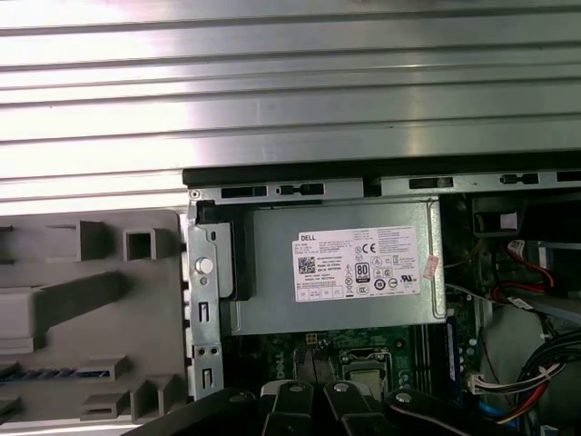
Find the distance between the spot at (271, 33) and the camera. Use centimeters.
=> 38.6 cm
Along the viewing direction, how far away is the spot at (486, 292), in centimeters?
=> 36.2 cm
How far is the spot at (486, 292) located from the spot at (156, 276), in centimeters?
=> 33.7 cm
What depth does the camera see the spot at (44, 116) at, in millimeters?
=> 379 mm
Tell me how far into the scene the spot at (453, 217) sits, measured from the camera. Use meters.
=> 0.376 m
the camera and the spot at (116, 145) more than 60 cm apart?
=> no
